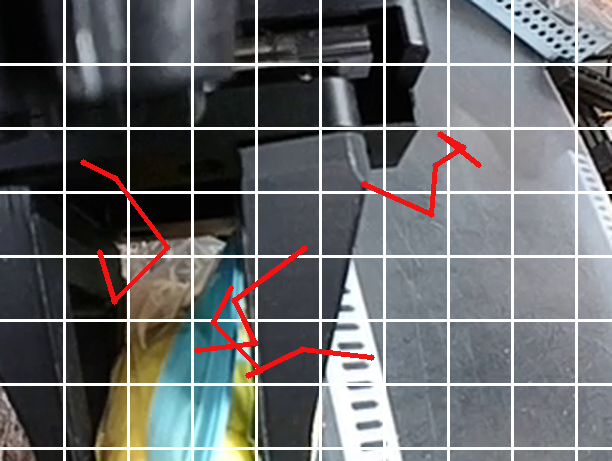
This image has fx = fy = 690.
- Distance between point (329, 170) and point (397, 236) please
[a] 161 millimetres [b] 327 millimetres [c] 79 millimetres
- b
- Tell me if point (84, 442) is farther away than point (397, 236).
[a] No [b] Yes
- a
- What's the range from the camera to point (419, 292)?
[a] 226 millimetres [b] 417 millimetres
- b
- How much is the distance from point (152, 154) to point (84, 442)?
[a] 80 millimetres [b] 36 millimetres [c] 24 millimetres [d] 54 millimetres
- d
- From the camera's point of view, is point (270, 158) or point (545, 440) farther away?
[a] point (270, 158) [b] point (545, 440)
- b
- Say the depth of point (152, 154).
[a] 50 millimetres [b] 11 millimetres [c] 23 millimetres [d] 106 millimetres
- d
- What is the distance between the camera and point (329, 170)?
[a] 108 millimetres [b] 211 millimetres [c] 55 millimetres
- a
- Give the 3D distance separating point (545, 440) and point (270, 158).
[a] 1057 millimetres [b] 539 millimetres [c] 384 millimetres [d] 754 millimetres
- c
